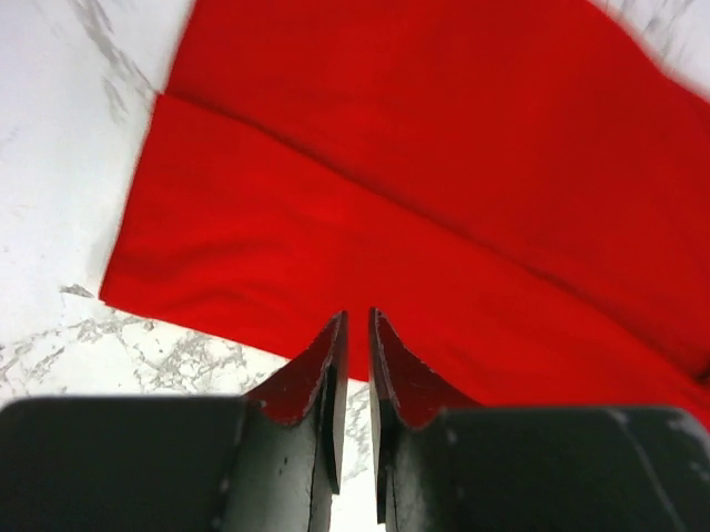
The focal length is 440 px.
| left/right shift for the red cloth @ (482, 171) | 6.5 centimeters right |
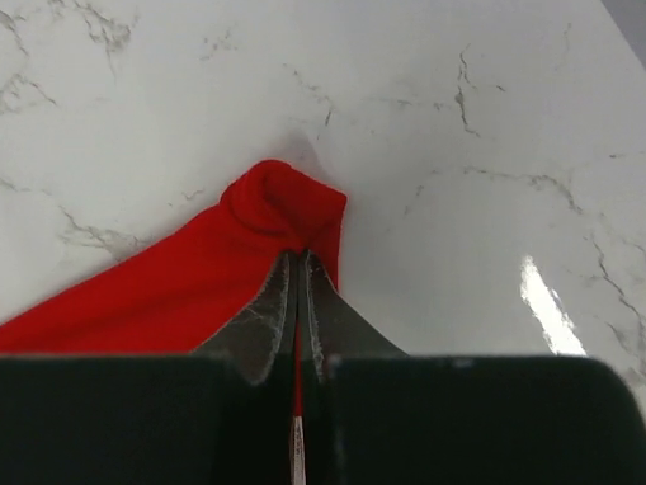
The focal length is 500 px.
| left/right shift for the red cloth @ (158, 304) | 5.0 centimeters left |
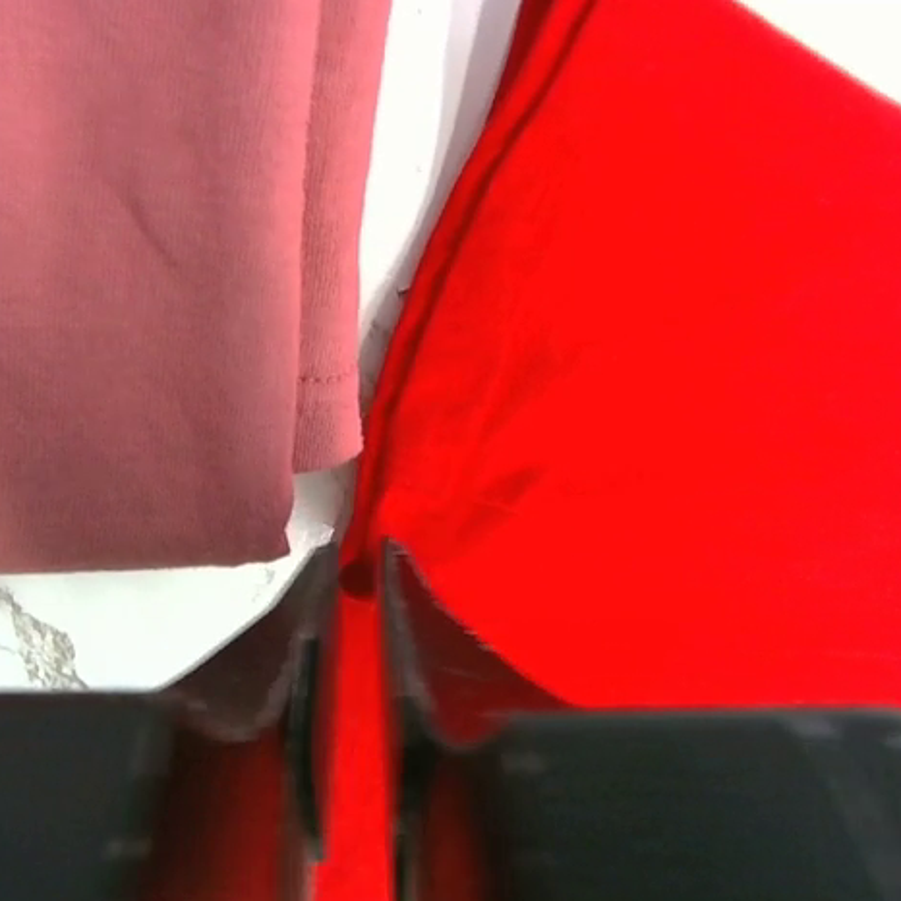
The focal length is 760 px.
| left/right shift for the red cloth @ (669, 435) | 8.3 centimeters right |
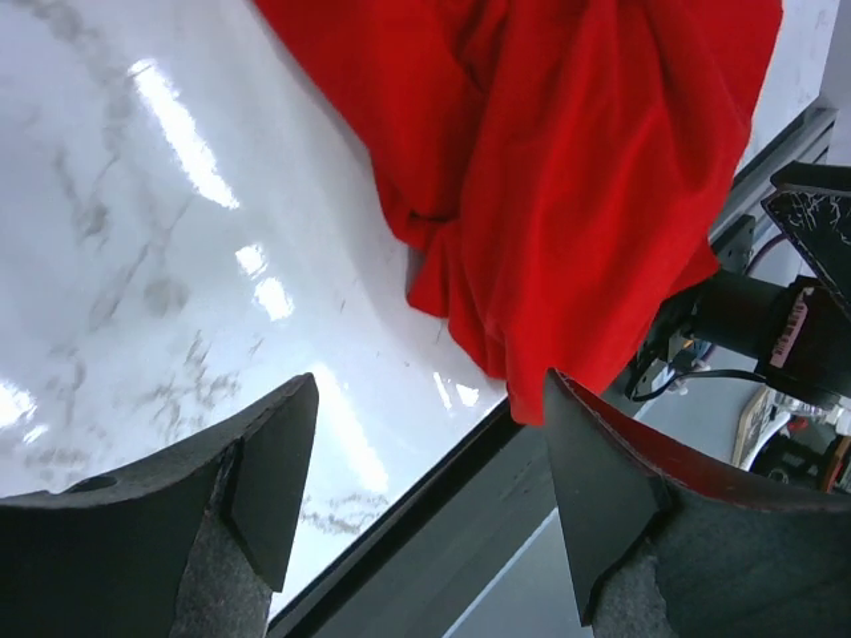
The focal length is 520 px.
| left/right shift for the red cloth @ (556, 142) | 4.5 centimeters right |
